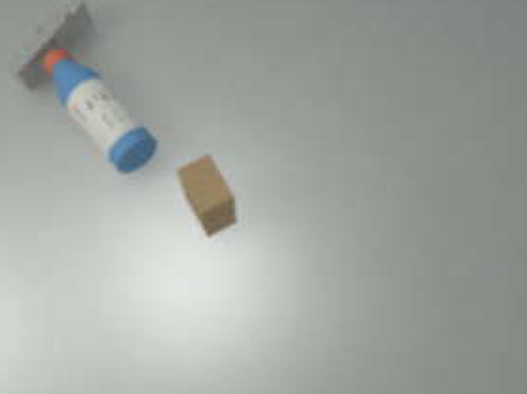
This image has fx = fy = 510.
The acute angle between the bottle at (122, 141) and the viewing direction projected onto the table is 44 degrees.
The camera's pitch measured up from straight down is 20 degrees.
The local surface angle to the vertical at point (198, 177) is 90 degrees.
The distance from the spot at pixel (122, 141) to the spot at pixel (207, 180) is 10.3 centimeters.
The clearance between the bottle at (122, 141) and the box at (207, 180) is 5.8 centimeters.
